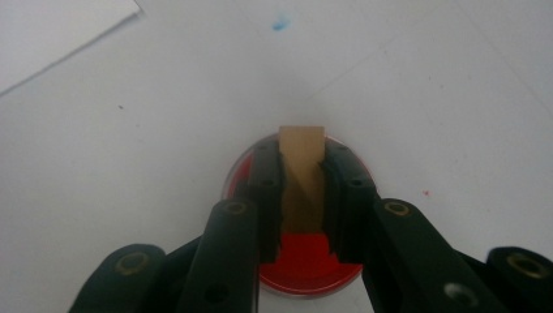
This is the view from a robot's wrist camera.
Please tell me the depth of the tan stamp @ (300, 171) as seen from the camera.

About 98 mm.

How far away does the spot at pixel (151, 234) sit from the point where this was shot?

About 134 mm.

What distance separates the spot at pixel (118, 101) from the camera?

About 142 mm.

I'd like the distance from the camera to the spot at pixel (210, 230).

About 66 mm.

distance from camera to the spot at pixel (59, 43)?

About 142 mm.

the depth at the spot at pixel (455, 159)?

About 170 mm.

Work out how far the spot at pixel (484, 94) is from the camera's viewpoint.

About 182 mm.

